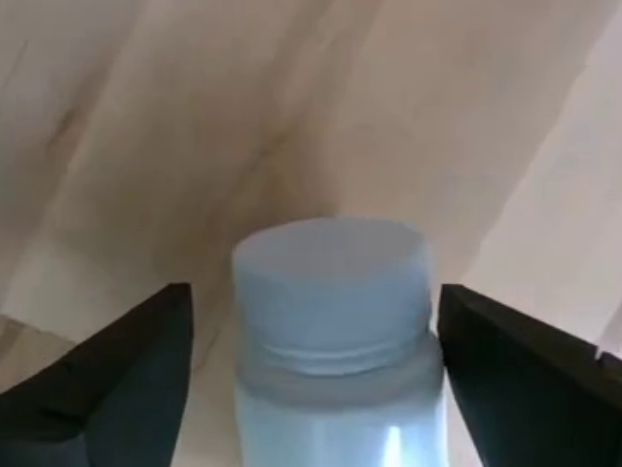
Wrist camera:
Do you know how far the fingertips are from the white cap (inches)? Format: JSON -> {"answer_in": 0.8}
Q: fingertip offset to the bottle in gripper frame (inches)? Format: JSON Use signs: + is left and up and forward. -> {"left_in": 0.0, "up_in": -0.1, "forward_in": -0.8}
